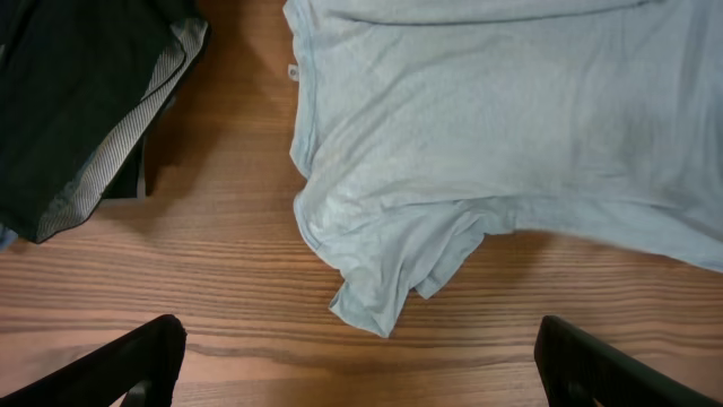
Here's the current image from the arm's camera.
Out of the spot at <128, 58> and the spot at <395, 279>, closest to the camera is the spot at <128, 58>.
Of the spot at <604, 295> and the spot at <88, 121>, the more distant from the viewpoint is the spot at <604, 295>.
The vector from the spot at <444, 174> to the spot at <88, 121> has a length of 338 mm.
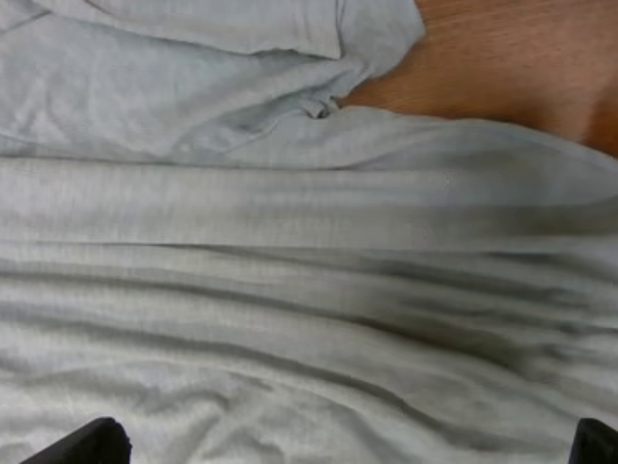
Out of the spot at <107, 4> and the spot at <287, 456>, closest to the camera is the spot at <107, 4>.
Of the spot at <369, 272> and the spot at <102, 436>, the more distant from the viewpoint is the spot at <369, 272>.
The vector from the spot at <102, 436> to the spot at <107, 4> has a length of 212 mm.
